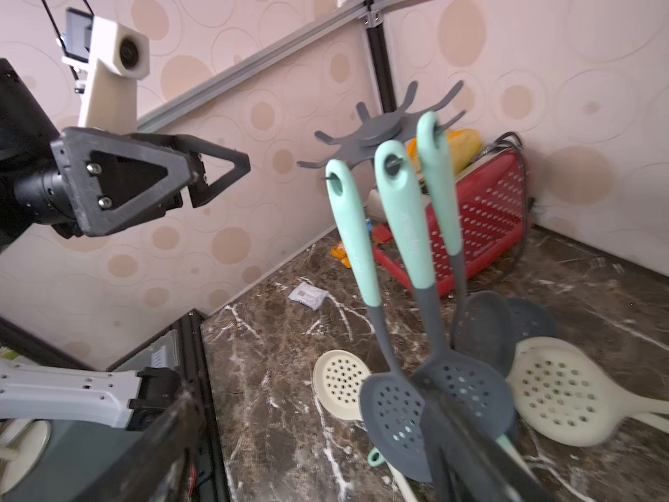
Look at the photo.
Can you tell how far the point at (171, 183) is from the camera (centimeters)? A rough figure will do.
18 cm.
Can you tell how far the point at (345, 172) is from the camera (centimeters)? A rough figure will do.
15 cm.
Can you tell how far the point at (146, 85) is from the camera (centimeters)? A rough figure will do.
51 cm.
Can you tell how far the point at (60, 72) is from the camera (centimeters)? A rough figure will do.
44 cm.
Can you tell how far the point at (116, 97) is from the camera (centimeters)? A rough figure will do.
21 cm.
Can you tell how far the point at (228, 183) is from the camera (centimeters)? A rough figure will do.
27 cm.
